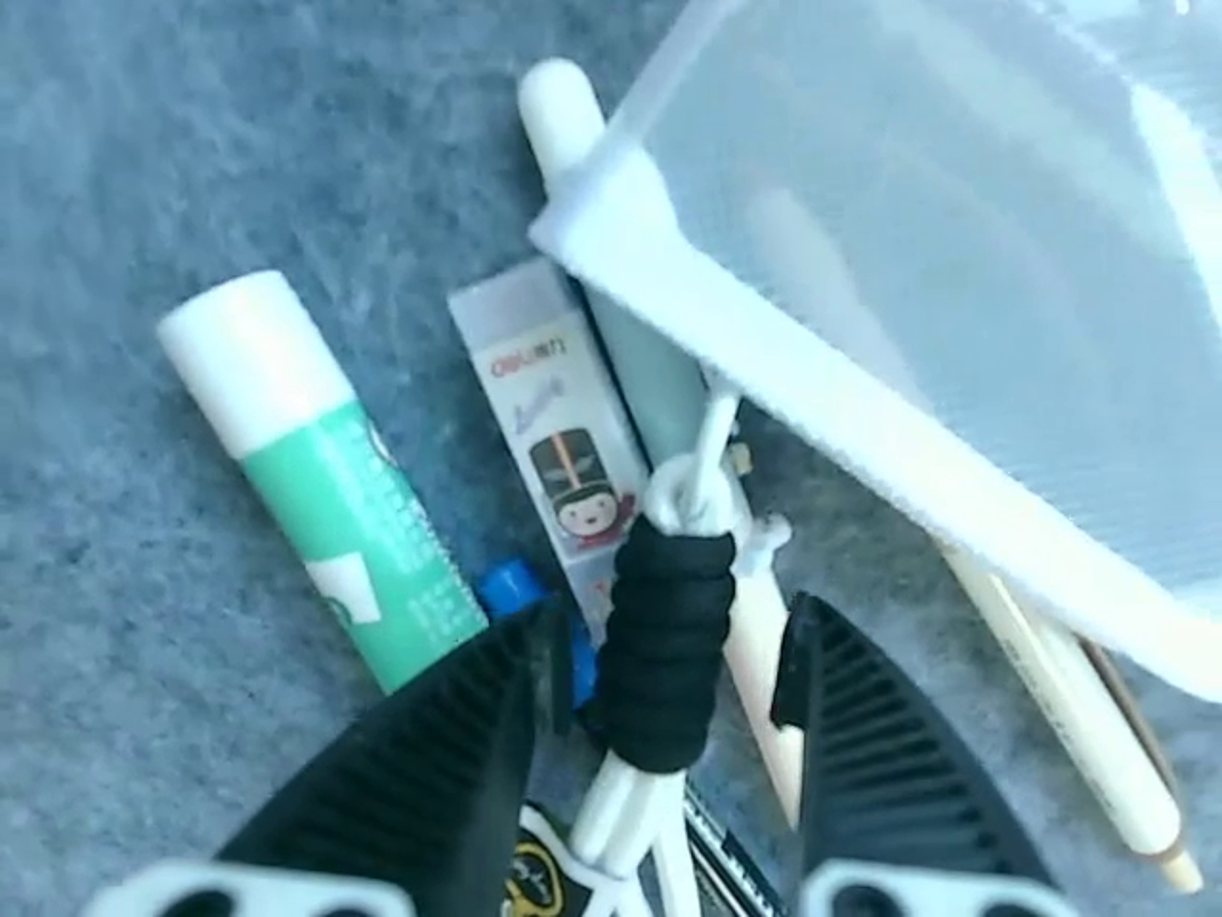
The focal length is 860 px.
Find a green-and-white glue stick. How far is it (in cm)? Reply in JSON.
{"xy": [327, 478], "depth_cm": 12.1}
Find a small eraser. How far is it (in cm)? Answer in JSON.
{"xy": [554, 449], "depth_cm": 12.2}
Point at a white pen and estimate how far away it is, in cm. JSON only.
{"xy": [1070, 705], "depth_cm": 13.7}
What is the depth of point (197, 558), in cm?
14.1
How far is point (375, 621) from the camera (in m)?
0.124
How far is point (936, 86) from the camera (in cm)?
12.5
